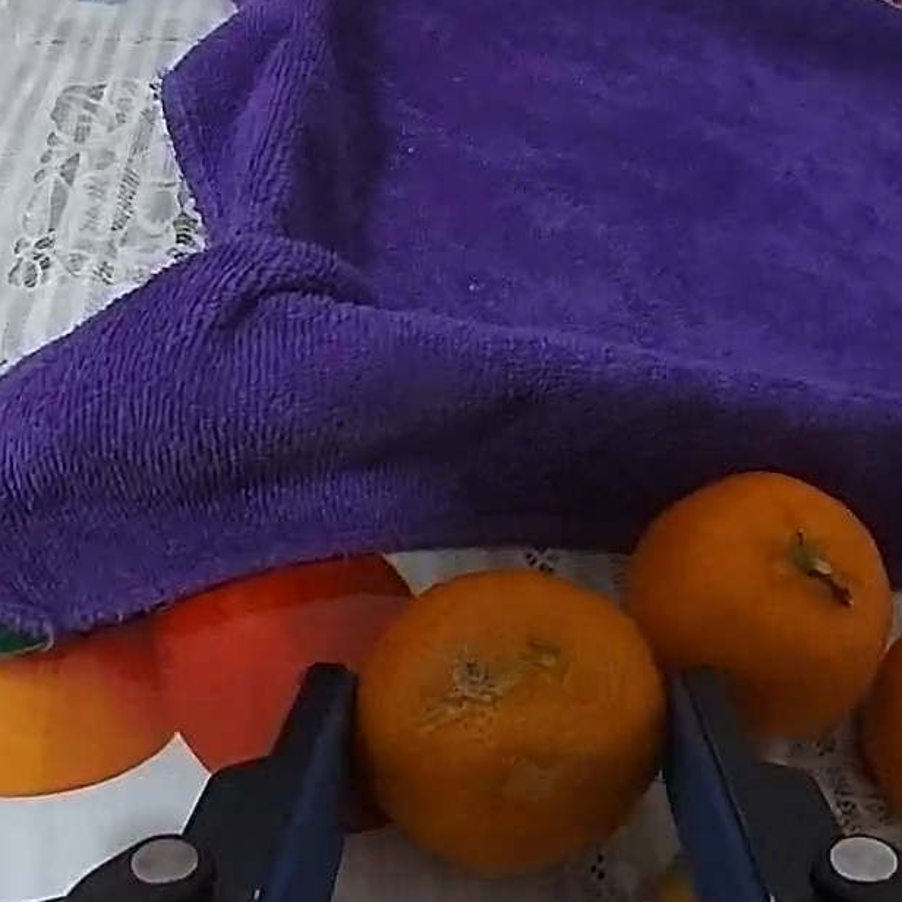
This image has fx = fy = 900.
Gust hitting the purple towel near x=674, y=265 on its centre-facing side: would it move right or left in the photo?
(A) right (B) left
(A)
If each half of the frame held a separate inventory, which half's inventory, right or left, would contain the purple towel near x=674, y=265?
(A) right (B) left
(A)
